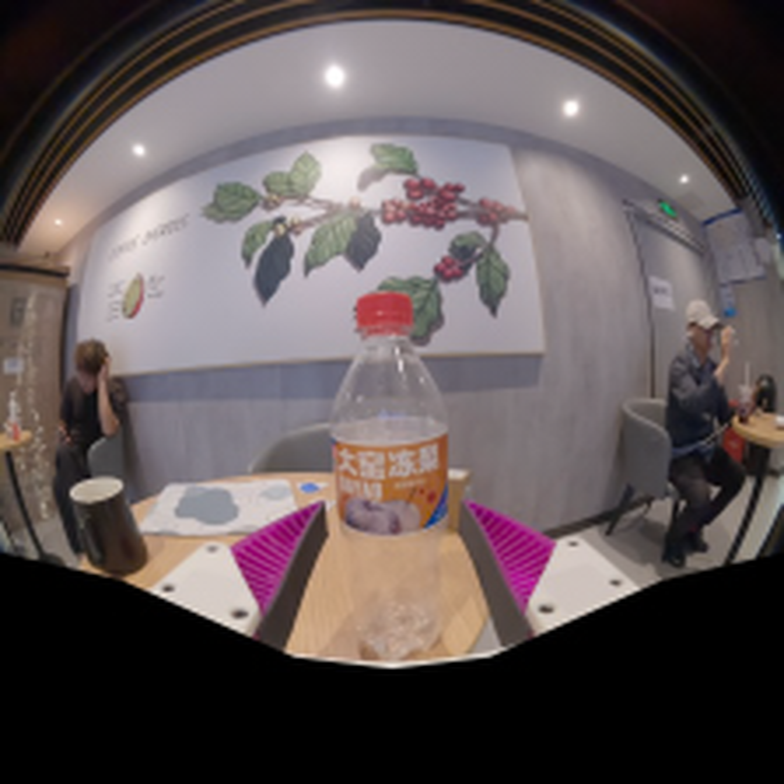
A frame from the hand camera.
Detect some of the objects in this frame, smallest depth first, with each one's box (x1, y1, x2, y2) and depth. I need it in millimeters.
clear plastic bottle: [332, 294, 448, 662]; 142 mm
white patterned cloth: [140, 480, 298, 536]; 426 mm
gray chair: [248, 424, 332, 472]; 1141 mm

